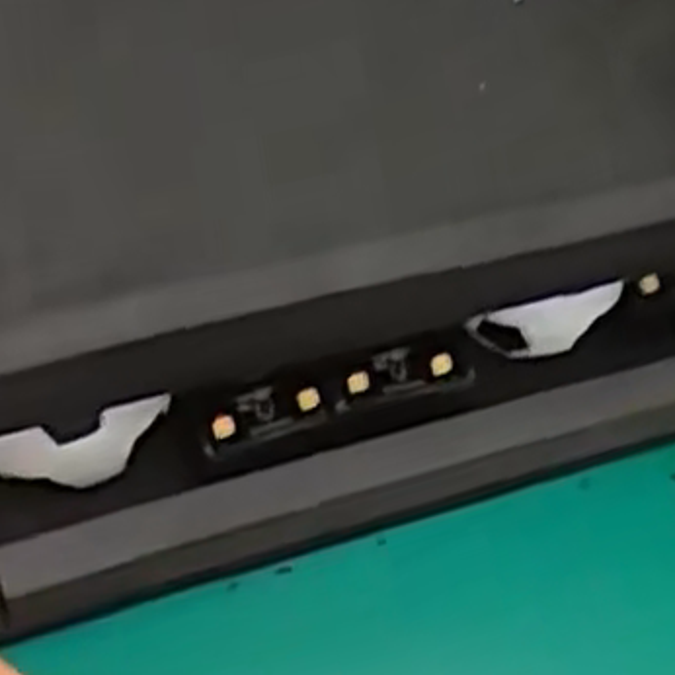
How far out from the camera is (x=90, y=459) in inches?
15.81

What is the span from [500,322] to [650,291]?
0.06 meters

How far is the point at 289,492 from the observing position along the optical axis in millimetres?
412

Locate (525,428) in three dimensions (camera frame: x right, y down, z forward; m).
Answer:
(0.061, 0.029, 0.428)

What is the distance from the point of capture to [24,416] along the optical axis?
366mm

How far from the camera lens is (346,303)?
37.2cm

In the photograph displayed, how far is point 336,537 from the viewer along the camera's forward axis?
0.42 meters

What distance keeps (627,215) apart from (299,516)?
0.441 ft

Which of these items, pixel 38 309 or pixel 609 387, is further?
pixel 609 387

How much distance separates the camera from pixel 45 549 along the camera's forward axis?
0.40m

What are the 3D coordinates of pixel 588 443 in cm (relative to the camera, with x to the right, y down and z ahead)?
(8.2, 3.5, 43.4)

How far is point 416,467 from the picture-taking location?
1.380 ft

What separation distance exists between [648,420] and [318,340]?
0.415 ft

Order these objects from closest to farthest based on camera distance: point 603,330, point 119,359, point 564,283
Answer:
point 119,359
point 564,283
point 603,330

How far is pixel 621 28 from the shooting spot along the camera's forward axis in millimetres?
488

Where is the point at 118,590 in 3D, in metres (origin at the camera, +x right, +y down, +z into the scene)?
(-0.063, 0.073, 0.403)

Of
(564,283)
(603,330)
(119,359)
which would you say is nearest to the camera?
(119,359)

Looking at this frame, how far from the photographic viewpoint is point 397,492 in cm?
41.9

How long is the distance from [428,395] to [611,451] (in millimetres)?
67

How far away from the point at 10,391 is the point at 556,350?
18.2cm

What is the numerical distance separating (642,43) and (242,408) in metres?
0.21

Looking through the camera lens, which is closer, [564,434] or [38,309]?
[38,309]

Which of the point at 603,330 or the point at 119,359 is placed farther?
the point at 603,330
